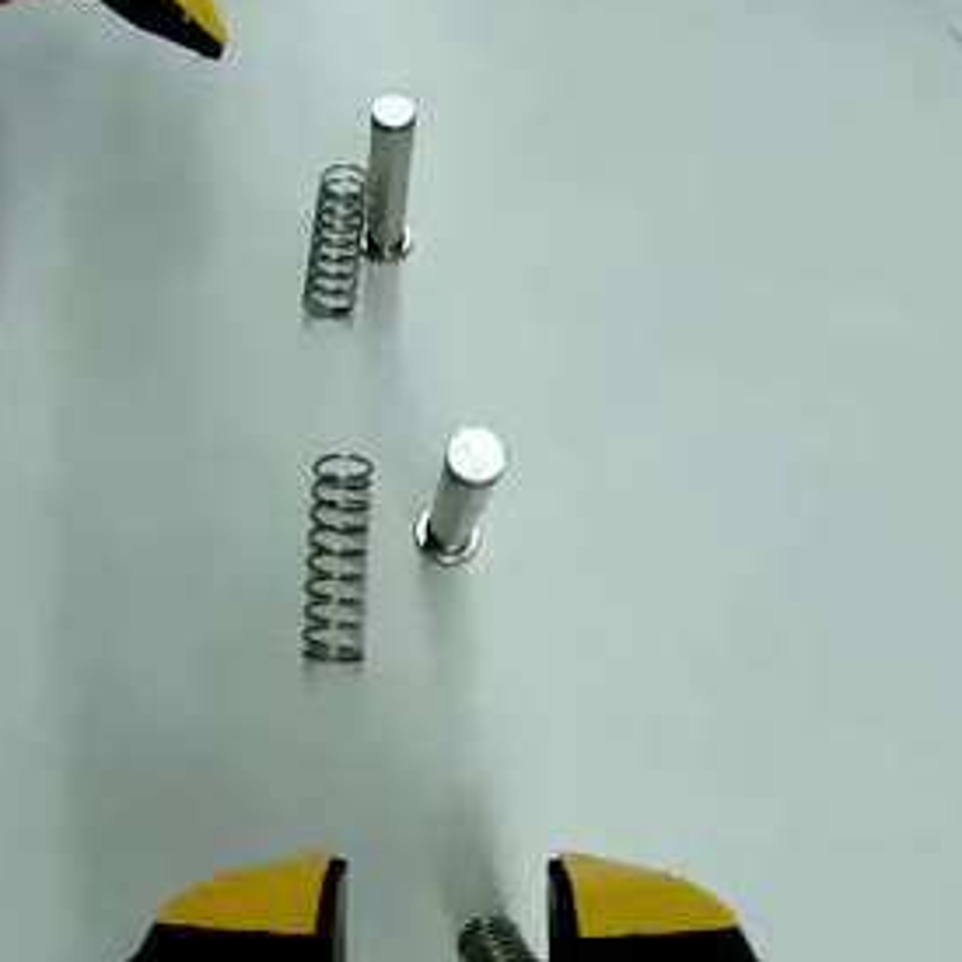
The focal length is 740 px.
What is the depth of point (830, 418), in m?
0.219
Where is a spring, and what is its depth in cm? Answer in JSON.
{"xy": [334, 638], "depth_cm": 18.3}
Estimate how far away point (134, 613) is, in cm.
17.9
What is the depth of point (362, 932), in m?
0.162
